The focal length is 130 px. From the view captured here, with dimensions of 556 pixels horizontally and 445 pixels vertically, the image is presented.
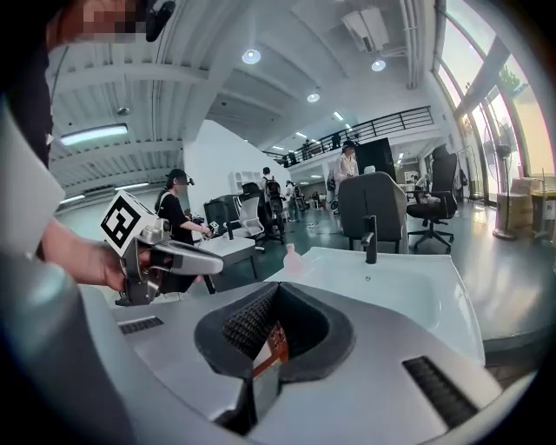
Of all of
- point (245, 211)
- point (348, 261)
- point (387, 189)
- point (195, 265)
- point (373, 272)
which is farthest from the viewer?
point (245, 211)

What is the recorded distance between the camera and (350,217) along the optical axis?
826mm

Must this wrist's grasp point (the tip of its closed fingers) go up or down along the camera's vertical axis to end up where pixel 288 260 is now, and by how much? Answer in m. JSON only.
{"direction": "down", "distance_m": 0.118}

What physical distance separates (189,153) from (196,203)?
1.08 m

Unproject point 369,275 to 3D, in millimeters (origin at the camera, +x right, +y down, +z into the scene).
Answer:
(328, 204, 394)

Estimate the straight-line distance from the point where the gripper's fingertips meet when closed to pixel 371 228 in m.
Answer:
0.45

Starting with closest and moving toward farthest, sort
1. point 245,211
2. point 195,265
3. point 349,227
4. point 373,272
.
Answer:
point 195,265, point 373,272, point 349,227, point 245,211

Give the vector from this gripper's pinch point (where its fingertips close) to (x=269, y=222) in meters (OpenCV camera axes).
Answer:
(-0.140, 0.028, 2.132)

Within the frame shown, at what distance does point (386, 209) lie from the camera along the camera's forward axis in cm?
63.2

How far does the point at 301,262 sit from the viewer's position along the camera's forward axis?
0.50 meters

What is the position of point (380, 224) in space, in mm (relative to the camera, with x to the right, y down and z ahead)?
(625, 40, 680)

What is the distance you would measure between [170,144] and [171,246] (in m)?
3.62

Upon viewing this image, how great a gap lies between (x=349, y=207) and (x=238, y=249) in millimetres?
866

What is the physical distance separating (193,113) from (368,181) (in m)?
2.63

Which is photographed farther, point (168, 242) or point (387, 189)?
point (387, 189)

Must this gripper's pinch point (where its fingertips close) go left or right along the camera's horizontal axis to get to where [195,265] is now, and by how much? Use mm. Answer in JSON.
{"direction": "left", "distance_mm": 110}

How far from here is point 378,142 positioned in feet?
3.42

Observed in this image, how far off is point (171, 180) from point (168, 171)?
4.11 metres

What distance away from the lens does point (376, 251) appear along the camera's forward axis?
1.361 feet

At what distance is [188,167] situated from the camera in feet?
7.39

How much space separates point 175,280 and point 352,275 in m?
0.53

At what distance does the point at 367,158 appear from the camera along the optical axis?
1.17 m

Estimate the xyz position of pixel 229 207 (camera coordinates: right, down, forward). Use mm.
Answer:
(-924, -208, 2409)

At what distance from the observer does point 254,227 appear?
198.0cm

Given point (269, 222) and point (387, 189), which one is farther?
point (269, 222)

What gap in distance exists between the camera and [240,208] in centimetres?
254.6

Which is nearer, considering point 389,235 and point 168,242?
point 168,242
